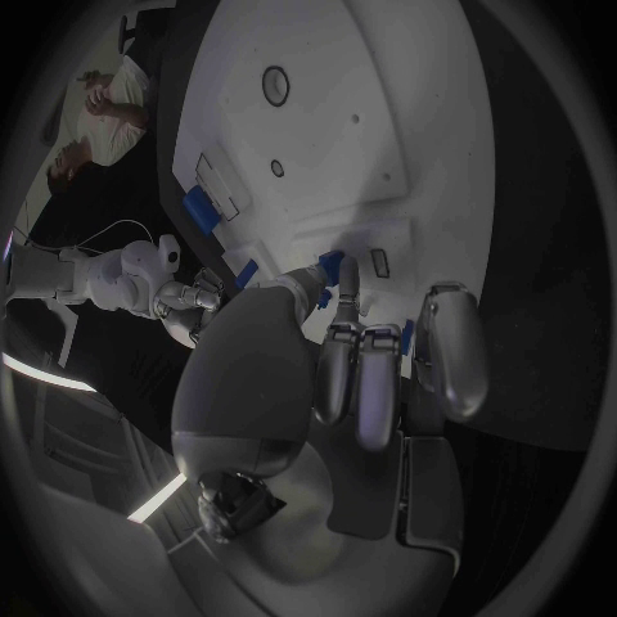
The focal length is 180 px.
The distance between the lens and point x=280, y=260 is 8.7 inches.
The image puts point x=201, y=255 at a depth of 18.6 inches.
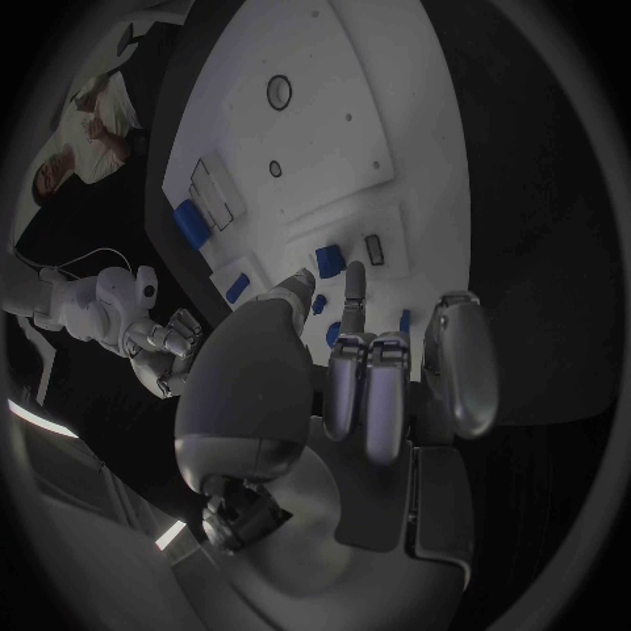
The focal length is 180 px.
The distance between the lens and point x=229, y=214 is 6.4 inches.
The image puts point x=459, y=275 at a depth of 4.6 inches.
